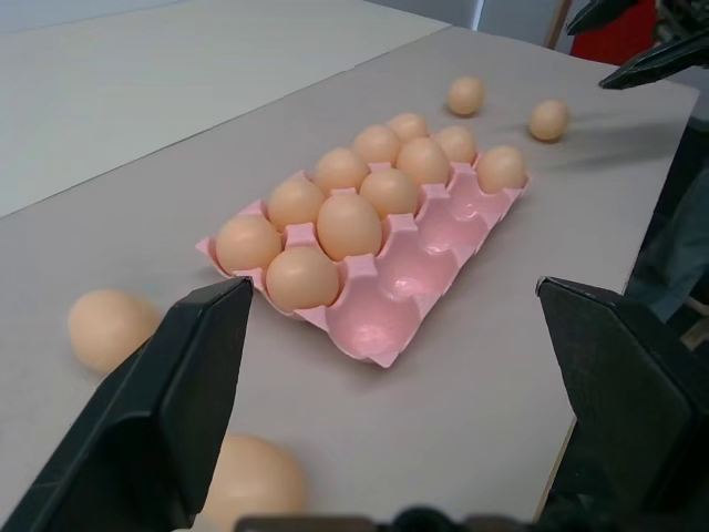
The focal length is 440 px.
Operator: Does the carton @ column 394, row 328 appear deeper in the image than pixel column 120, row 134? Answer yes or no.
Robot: no
